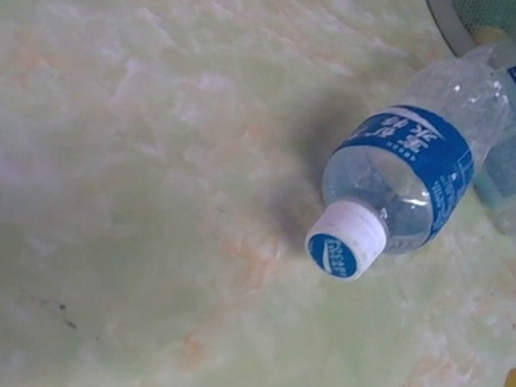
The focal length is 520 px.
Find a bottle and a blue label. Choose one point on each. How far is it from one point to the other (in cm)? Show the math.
Bottle: pixel (397, 178), depth ≈ 23.2 cm
Blue label: pixel (414, 133), depth ≈ 24.2 cm
Offset across the image ≈ 2.4 cm
Depth offset = 24.2 − 23.2 = 1.0 cm
Distance = √(offset across the image² + depth offset²) = √(2.4² + 1.0²) = 2.6 cm
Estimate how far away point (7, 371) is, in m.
0.177
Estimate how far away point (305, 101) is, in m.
0.303
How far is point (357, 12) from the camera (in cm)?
36.4
